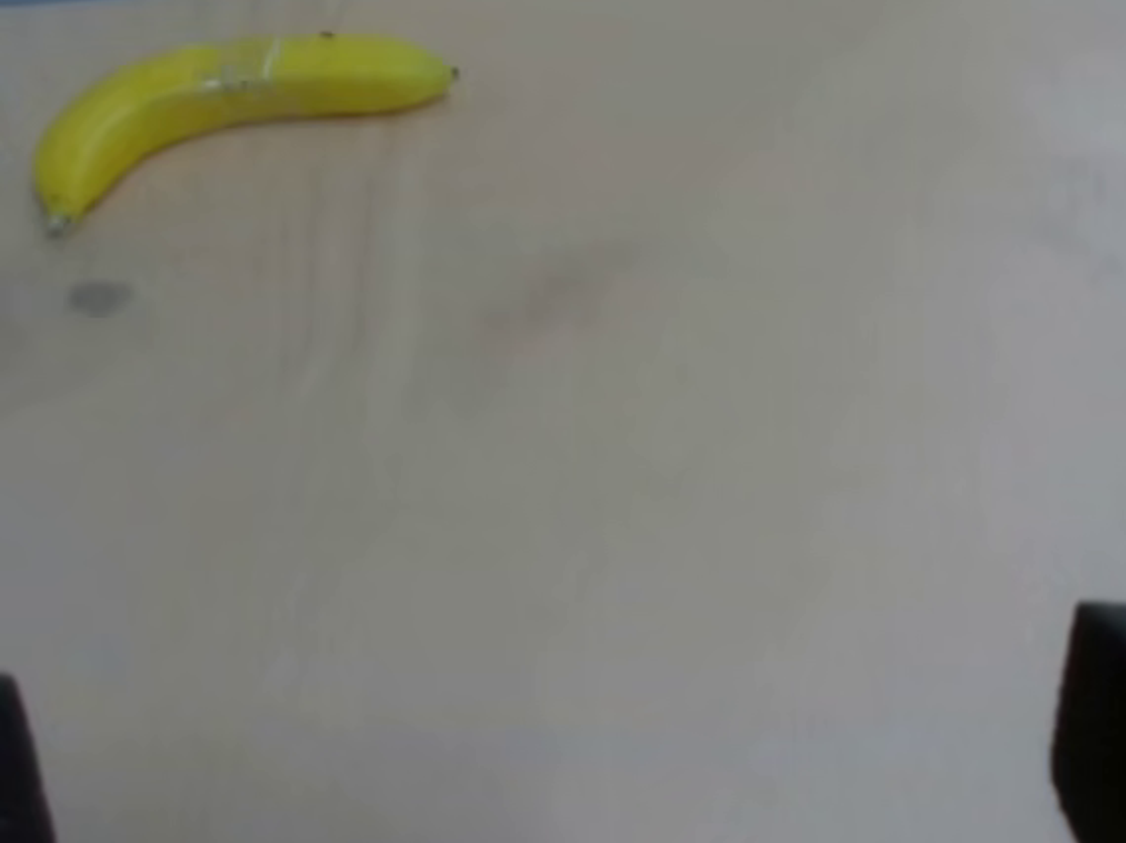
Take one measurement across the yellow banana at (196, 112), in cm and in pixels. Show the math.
True span ≈ 16.5 cm
Edge pixels: (36, 169), (399, 41)
Apparent span = √((399 - 36)² + (169 - 41)²) = 385 px
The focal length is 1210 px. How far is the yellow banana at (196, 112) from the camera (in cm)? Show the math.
Distance from the camera = focal length · true span / apparent span = 1210 · 16.5 / 385 = 51.9 cm
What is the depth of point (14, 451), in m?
0.46
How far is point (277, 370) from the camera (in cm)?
47.7
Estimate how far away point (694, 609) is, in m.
0.41
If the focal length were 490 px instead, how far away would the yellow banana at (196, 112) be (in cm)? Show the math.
Distance from the camera = focal length · true span / apparent span = 490 · 16.5 / 385 = 21.0 cm
